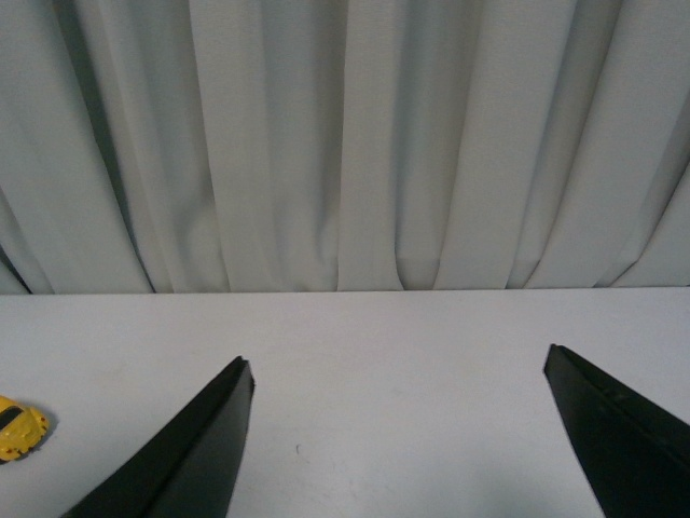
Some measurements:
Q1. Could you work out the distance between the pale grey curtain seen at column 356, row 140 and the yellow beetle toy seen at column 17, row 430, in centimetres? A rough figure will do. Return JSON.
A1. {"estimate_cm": 40}

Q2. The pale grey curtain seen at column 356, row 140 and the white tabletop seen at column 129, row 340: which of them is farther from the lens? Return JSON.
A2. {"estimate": "white tabletop"}

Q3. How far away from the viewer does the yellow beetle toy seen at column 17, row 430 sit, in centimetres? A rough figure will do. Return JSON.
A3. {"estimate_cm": 37}

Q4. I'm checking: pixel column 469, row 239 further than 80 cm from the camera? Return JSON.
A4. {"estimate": false}

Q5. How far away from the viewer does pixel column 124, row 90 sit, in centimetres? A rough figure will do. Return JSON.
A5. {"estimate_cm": 42}

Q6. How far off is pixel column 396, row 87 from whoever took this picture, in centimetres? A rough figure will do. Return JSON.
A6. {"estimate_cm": 40}

